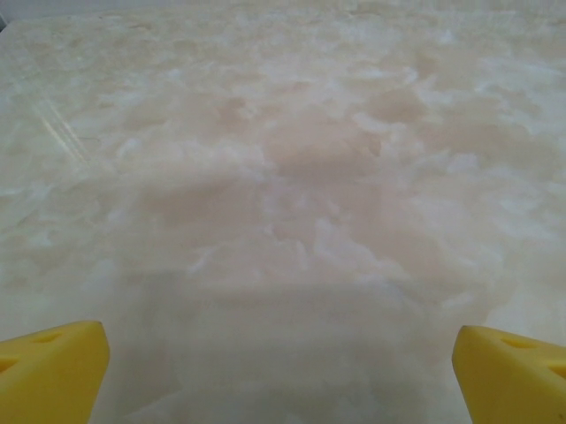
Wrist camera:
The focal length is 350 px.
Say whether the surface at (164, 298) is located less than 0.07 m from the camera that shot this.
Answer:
No.
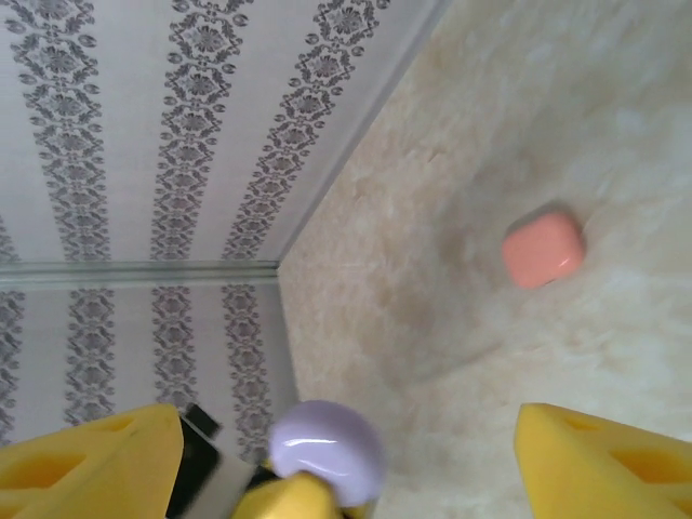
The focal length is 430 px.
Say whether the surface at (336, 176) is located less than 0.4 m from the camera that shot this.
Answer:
No.
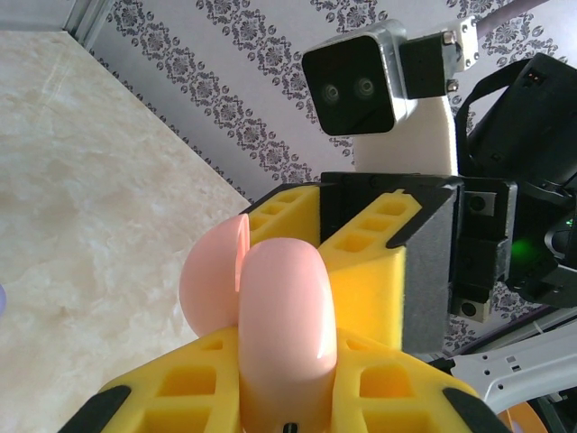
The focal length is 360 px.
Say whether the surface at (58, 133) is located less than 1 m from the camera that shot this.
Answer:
Yes.
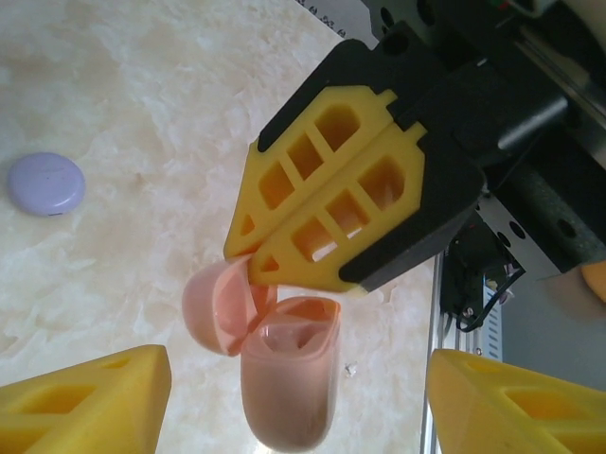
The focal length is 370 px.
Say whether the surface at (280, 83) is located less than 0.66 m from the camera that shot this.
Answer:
Yes.
